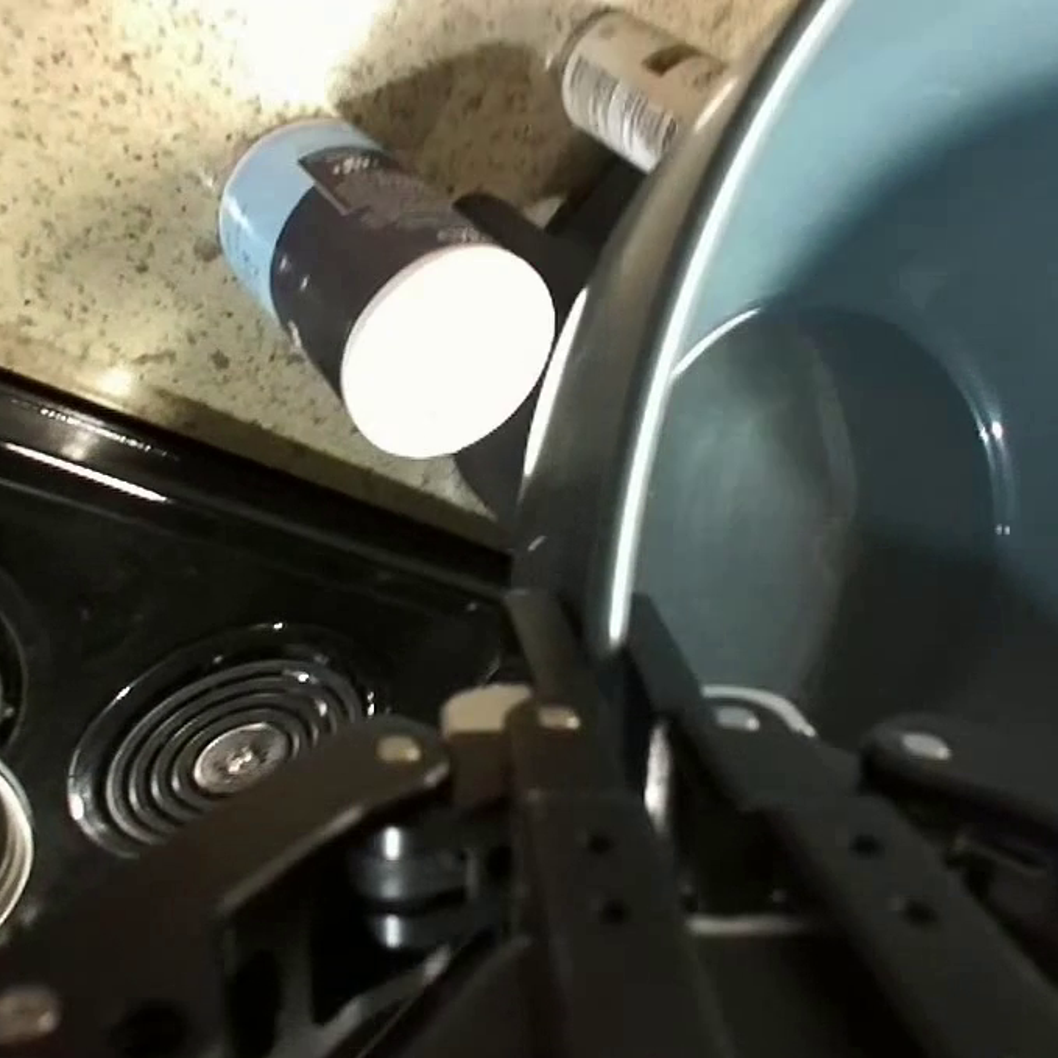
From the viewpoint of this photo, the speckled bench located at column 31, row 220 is 464 mm away.
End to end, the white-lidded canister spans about 158 mm.
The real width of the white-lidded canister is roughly 79 mm.
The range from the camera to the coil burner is 620 mm.
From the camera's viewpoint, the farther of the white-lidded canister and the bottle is the bottle.
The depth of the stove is 514 mm.
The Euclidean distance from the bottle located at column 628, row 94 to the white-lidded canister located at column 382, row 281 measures 166 mm.
